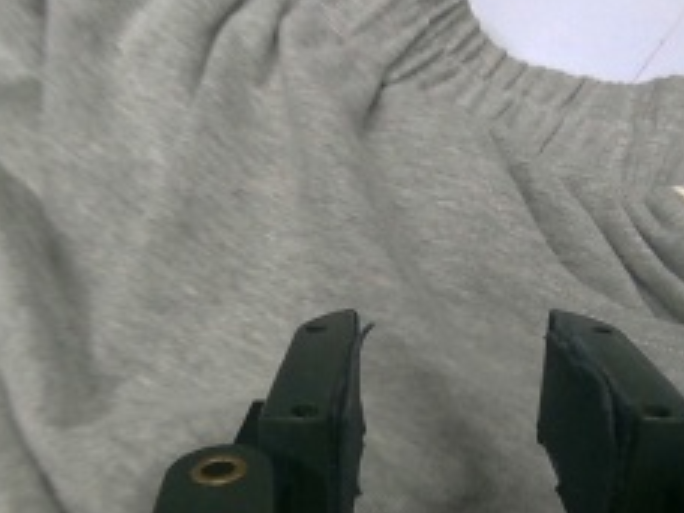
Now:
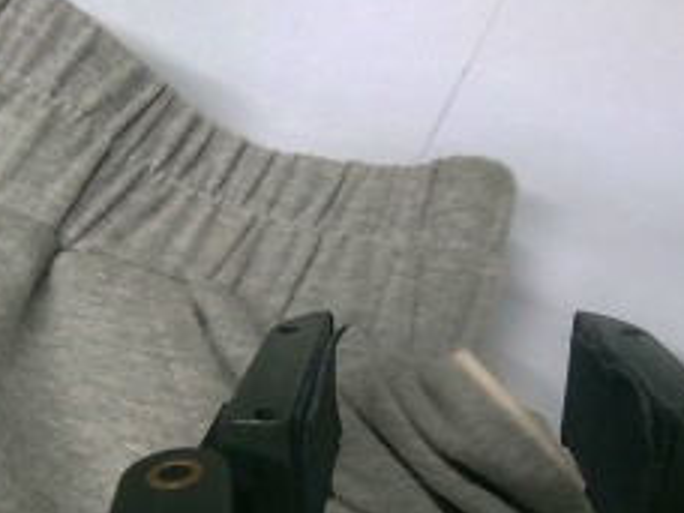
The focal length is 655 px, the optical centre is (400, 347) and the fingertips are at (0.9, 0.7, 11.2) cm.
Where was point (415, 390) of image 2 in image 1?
[640, 204]
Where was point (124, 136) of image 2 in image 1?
[436, 23]
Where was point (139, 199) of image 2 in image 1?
[437, 68]
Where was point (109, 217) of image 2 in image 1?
[417, 73]
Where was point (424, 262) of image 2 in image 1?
[645, 138]
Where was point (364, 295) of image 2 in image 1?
[597, 154]
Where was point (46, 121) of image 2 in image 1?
out of view
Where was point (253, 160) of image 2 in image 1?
[511, 66]
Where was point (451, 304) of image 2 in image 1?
[665, 163]
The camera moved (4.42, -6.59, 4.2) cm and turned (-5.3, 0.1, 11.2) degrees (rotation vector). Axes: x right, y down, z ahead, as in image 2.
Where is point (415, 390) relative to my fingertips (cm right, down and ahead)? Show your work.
Same point in image 1: (640, 204)
Lens distortion: small
Without the rotation = (640, 204) rotated by (5.3, -0.1, -11.2) degrees = (606, 94)
Shift in y = 94 - 390 = -296 px
Pixels from centre = 94 - 347 = -253 px
Depth = (focal length * move down - pixels from centre * move ahead) / shift = (655 * (-6.59) - (-253) * 4.2) / (-296) = (-4316.45 - (-1062.6)) / (-296) = -3253.85 / (-296) = 11.0 cm
Right of the camera = (x - centre x) * depth / focal length = (415 - 400) * 11.0 / 655 = 0.3 cm
Down from the camera = (y - centre y) * depth / focal length = (390 - 347) * 11.0 / 655 = 0.7 cm
From the fingertips = (right, down, depth) - fingertips = (0.3, 0.7, 11.0) - (0.9, 0.7, 11.2) = (-0.6, 0.0, -0.2) cm
Would closing now pinch that exact spot? yes
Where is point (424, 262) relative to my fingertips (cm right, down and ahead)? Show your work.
Same point in image 1: (645, 138)
Lens distortion: small
Without the rotation = (645, 138) rotated by (5.3, -0.1, -11.2) degrees = (600, 24)
Shift in y = 24 - 262 = -238 px
Pixels from centre = 24 - 347 = -323 px
Depth = (focal length * move down - pixels from centre * move ahead) / shift = (655 * (-6.59) - (-323) * 4.2) / (-238) = (-4316.45 - (-1356.6)) / (-238) = -2959.85 / (-238) = 12.4 cm
Right of the camera = (x - centre x) * depth / focal length = (424 - 400) * 12.4 / 655 = 0.5 cm
Down from the camera = (y - centre y) * depth / focal length = (262 - 347) * 12.4 / 655 = -1.6 cm
From the fingertips = (right, down, depth) - fingertips = (0.5, -1.6, 12.4) - (0.9, 0.7, 11.2) = (-0.4, -2.3, 1.2) cm
Would closing now pinch that exact spot? no
